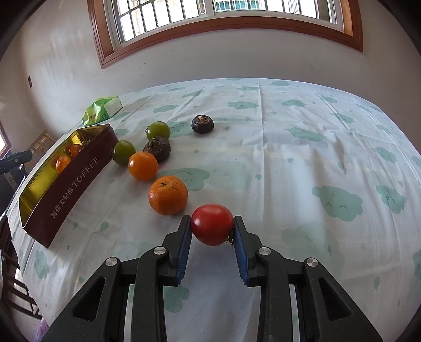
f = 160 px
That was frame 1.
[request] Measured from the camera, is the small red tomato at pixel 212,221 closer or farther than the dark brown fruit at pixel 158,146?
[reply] closer
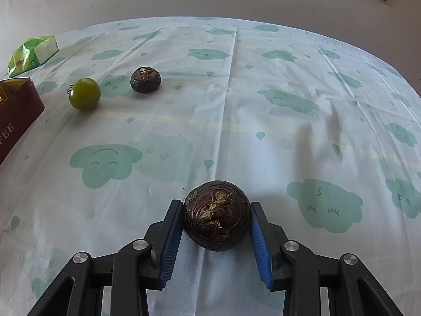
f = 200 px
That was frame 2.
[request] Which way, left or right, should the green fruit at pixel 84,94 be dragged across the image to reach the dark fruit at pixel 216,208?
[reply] right
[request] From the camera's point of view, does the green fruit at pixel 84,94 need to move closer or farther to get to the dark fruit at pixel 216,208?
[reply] closer
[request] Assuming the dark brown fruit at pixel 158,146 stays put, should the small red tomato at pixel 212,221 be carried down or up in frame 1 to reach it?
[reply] up
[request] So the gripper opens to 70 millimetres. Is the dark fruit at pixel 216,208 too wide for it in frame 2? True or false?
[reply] false
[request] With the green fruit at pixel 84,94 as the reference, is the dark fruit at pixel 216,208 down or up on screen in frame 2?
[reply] down
